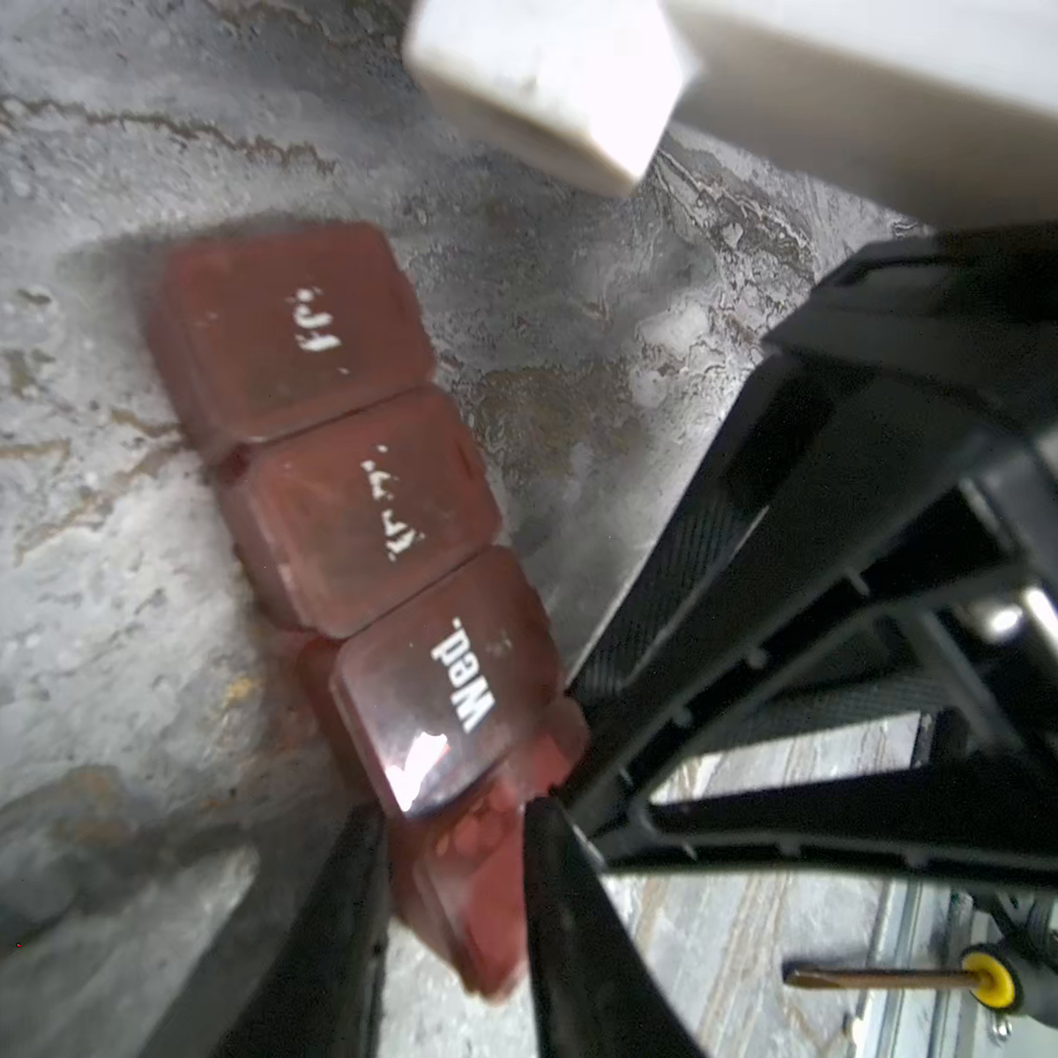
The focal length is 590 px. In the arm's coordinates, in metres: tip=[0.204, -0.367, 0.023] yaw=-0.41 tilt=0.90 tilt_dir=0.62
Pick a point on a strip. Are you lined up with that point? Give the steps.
Strip: at (359, 512)
Going straight down, the gripper lands at: (453, 839)
Error right in the picture ≈ -0.021 m
Error up in the picture ≈ 0.046 m
Picture right, in the arm's axes = (cos(yaw), sin(yaw)) = (cos(-0.41), sin(-0.41)) = (0.917, -0.399)
Picture up, in the arm's axes = (-sin(yaw), cos(yaw)) = (0.399, 0.917)
Move = error right × picture right + error up × picture up = -0.021 × (0.917, -0.399) + 0.046 × (0.399, 0.917) = (-0.001, 0.051) m
New position = tip + move = (0.204, -0.367) + (-0.001, 0.051) = (0.203, -0.316) m
Length of the move = √((-0.001)² + 0.051²) = 0.051 m
Lined up (within 0.02 m)? 0.051 ≥ 0.02, so no
